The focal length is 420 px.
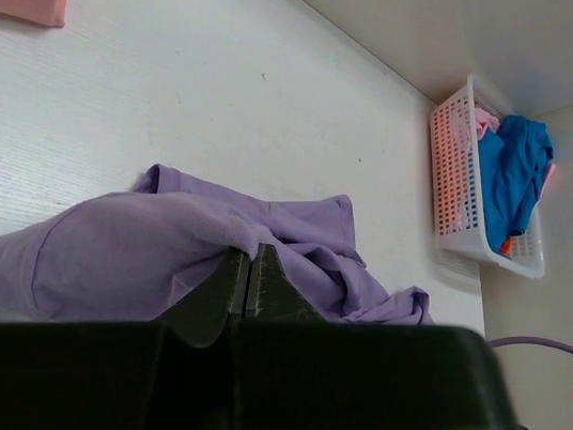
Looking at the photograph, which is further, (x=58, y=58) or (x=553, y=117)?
(x=553, y=117)

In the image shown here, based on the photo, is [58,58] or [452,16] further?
[452,16]

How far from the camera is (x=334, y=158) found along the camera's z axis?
0.61 metres

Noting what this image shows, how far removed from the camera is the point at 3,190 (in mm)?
322

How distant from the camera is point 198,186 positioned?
428mm

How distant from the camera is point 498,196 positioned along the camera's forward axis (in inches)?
33.21

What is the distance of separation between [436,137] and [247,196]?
0.48m

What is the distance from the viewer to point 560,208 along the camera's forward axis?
82.3 centimetres

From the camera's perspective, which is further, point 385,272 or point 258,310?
point 385,272

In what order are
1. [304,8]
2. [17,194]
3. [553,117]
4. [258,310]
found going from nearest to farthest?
[258,310], [17,194], [304,8], [553,117]

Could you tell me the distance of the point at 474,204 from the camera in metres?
0.70

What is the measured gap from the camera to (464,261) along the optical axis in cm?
82.9

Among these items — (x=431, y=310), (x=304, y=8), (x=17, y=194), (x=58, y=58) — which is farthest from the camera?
(x=431, y=310)

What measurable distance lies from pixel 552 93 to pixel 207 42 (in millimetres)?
687

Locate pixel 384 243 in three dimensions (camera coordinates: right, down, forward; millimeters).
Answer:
(151, 44, 660)

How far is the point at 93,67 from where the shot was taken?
39.0cm

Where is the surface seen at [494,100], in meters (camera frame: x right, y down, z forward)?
(0.410, -0.227, 0.834)

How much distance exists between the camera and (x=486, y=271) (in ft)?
2.88

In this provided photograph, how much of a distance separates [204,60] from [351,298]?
33.2 cm

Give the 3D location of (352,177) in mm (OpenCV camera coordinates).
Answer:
(99, -57, 637)

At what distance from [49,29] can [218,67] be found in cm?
18.6

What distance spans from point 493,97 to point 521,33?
0.17 m

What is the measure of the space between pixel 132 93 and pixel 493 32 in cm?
57.9
